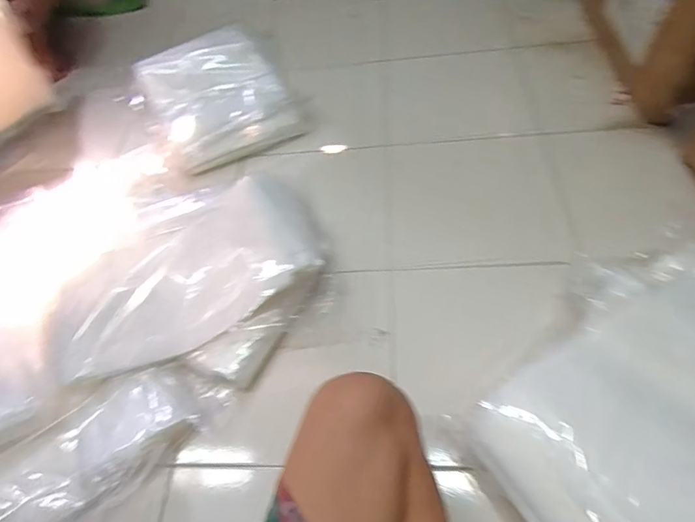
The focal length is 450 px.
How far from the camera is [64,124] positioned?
3.616 feet

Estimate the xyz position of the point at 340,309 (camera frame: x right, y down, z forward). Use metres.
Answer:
(-0.010, 0.074, 0.688)

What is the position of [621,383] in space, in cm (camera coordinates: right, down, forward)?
(31.6, 14.1, 51.9)

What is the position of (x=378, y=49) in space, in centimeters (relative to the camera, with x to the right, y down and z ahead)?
(7.7, -52.9, 112.3)

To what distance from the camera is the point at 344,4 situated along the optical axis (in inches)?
50.20

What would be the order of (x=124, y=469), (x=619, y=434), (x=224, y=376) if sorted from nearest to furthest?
(x=619, y=434) → (x=124, y=469) → (x=224, y=376)

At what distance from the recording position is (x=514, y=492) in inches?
19.40

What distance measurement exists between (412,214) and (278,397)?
395 mm

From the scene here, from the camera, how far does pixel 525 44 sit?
106.8 cm

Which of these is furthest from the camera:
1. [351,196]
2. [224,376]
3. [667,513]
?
[351,196]

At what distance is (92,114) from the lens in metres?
1.089

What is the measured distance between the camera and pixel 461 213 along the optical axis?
0.825 m

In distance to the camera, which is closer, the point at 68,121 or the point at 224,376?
the point at 224,376

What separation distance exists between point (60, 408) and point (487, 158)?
831 mm

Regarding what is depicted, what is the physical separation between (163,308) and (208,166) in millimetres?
366

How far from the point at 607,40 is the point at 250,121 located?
32.55 inches

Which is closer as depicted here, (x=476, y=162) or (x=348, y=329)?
(x=348, y=329)

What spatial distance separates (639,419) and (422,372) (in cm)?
25.3

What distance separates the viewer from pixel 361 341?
684 millimetres

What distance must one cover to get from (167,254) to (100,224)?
435mm

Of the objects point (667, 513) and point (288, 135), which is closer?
point (667, 513)

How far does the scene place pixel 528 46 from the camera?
1.059 metres

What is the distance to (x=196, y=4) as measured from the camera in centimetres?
124.7
